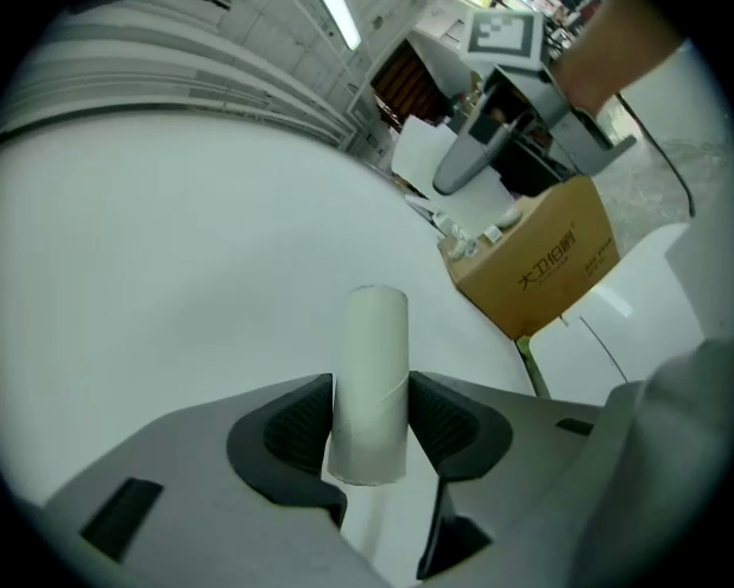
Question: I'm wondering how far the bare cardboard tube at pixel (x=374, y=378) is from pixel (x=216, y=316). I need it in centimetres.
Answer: 19.8cm

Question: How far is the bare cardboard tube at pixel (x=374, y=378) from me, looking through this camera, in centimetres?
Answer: 8.5cm

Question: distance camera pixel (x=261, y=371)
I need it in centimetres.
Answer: 17.0cm

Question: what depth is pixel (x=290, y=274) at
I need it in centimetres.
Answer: 28.6cm

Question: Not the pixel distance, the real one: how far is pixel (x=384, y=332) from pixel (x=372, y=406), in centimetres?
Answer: 3.8cm

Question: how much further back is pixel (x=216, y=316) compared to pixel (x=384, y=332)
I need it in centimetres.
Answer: 7.8cm

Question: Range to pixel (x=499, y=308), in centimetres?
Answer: 79.9cm

